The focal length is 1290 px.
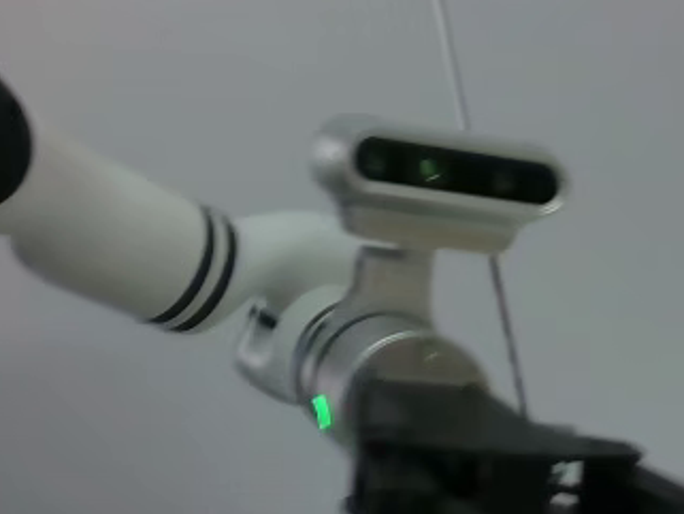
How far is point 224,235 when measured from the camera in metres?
0.563

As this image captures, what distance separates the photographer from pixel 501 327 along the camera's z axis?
0.848 meters

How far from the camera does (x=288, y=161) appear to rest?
82.6cm

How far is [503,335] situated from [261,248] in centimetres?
31.2

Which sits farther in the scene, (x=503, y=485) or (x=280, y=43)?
(x=280, y=43)

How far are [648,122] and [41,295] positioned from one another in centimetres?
40.7

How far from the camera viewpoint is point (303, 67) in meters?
0.821

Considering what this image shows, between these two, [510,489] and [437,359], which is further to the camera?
[437,359]

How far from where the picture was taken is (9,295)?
83.9cm

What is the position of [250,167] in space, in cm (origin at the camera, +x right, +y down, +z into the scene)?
(-5.7, -5.6, 82.5)

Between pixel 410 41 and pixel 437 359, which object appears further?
pixel 410 41

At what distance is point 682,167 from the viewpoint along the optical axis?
84.5 centimetres

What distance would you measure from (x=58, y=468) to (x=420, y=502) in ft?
1.537

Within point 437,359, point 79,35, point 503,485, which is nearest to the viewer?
point 503,485

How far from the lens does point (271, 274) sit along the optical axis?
22.87 inches

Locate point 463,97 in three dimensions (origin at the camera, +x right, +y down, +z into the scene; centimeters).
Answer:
(7.8, -10.3, 83.1)

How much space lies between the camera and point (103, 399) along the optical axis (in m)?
0.846

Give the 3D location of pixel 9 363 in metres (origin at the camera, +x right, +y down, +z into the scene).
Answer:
(-0.208, 0.068, 0.842)

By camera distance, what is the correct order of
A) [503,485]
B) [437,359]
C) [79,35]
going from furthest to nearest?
[79,35] > [437,359] > [503,485]

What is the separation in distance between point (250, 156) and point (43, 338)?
0.174 m

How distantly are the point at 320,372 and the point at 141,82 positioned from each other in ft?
1.107

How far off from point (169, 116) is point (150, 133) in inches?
0.62

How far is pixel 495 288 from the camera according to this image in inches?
33.34
